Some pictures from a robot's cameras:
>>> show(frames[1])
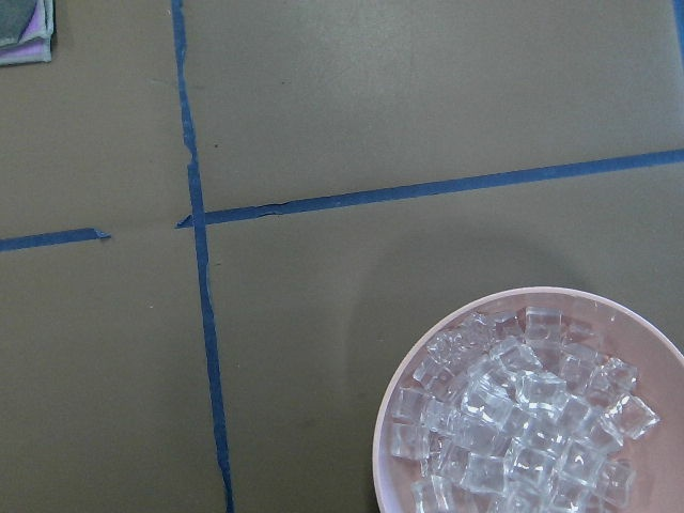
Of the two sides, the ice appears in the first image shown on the right.
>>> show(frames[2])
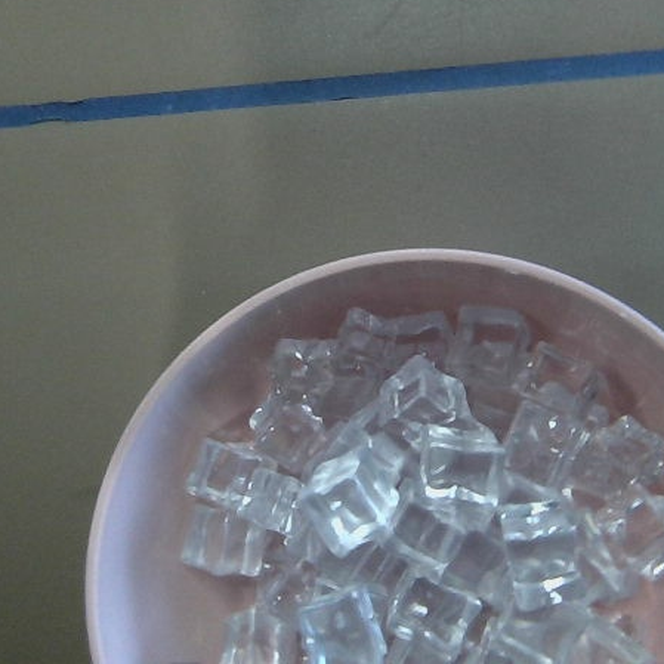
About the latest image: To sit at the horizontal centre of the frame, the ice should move right.
